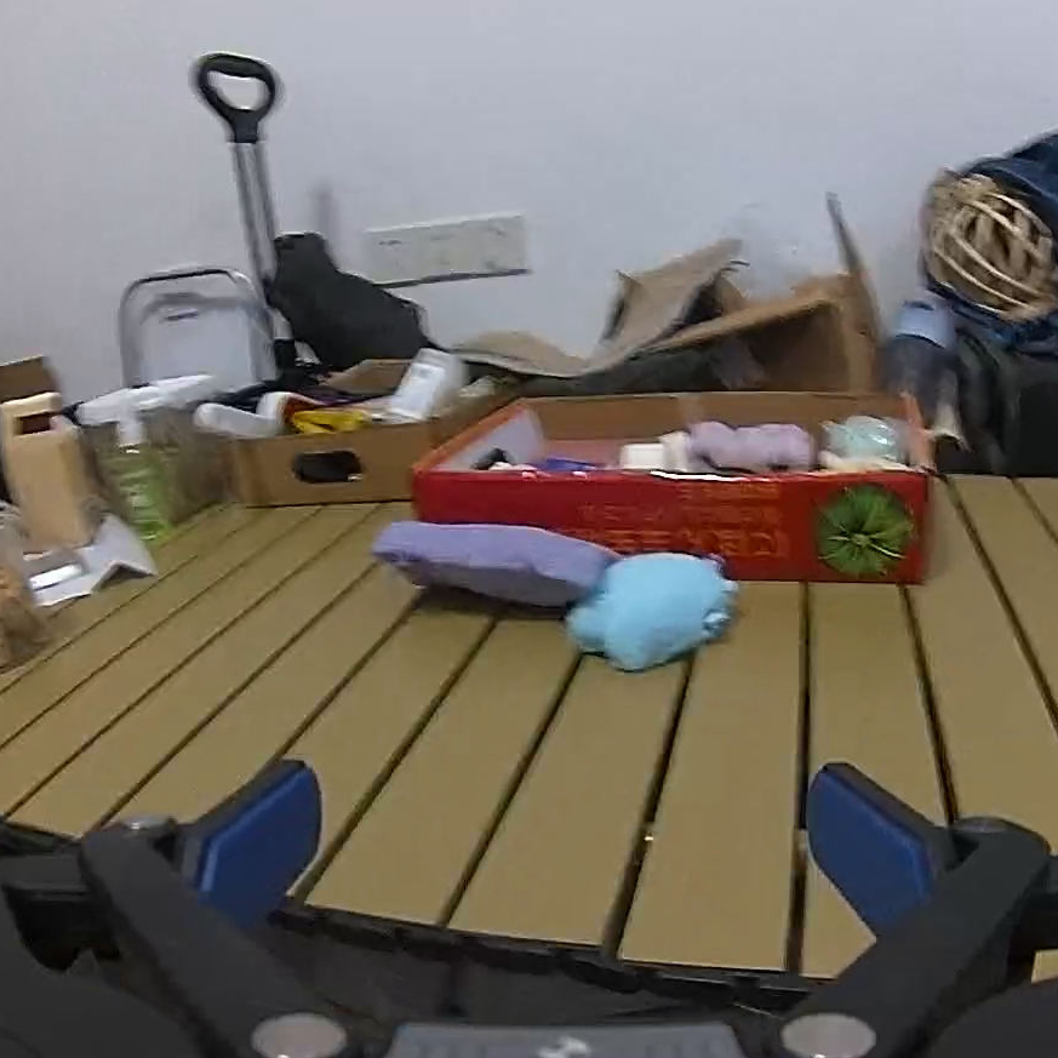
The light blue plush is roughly 9 cm across.
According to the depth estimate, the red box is 51 cm from the camera.
